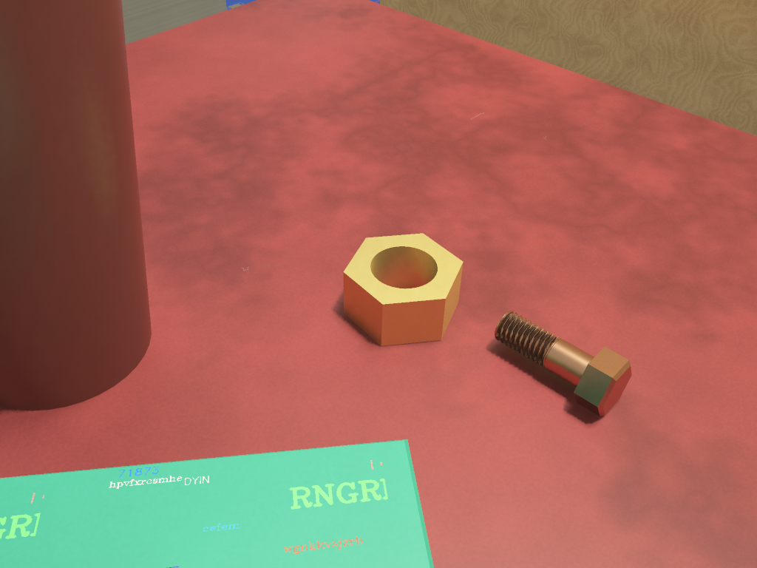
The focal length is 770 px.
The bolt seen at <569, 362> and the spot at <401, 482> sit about 3.5 inches from each other.
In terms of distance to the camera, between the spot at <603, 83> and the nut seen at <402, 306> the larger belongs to the spot at <603, 83>.
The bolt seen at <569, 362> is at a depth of 8.3 inches.
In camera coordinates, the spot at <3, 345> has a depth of 7.5 inches.
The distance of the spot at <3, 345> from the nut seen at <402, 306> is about 4.1 inches.
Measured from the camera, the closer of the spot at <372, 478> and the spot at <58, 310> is the spot at <372, 478>.
